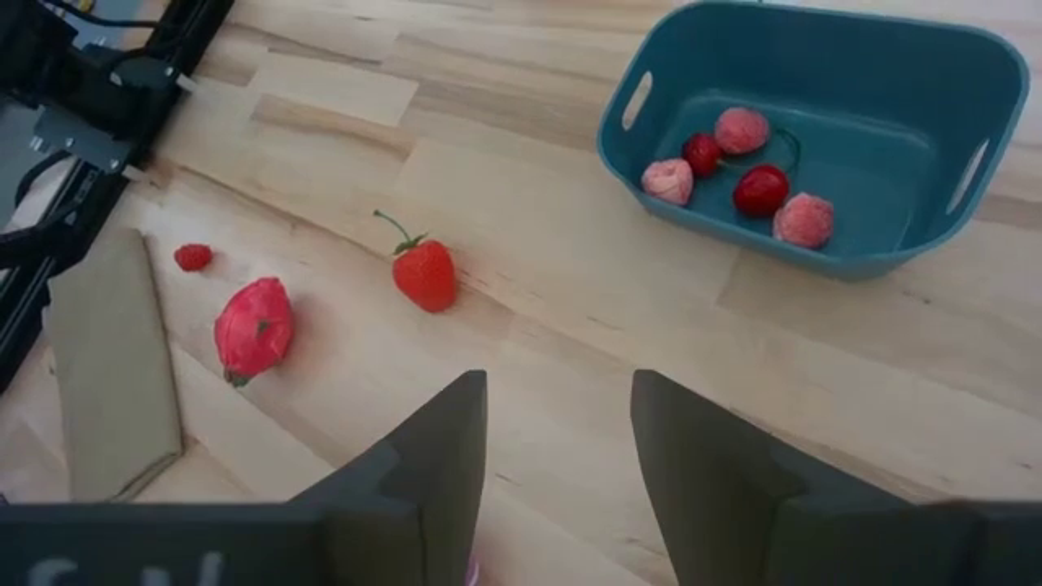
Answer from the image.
**Question:** Tell me whether the teal tupperware is left or right of the tiny red cherry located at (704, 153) in the image.
**Answer:** right

**Question:** State which way the small red fruit located at (761, 192) must move sideways for it to be horizontally centred in the photo.
**Answer:** left

**Question:** Is the width of the small red fruit located at (761, 192) shorter than 6 cm?
**Answer:** yes

**Question:** Considering only the image's vertical axis, to reach the teal tupperware, which way does the small red fruit located at (761, 192) need to move?
**Answer:** up

